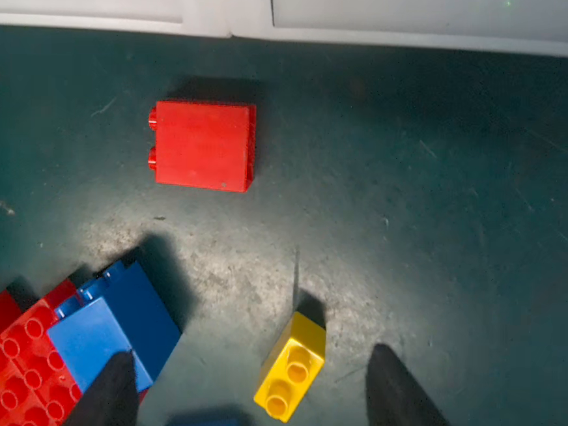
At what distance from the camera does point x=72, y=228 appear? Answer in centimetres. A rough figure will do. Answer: 20 centimetres
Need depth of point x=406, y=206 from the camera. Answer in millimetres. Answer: 183 millimetres
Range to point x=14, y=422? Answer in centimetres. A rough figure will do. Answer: 21 centimetres
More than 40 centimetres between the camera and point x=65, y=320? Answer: Nope
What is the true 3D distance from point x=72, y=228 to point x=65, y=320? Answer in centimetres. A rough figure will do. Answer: 4 centimetres
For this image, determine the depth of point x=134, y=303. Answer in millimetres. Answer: 189 millimetres
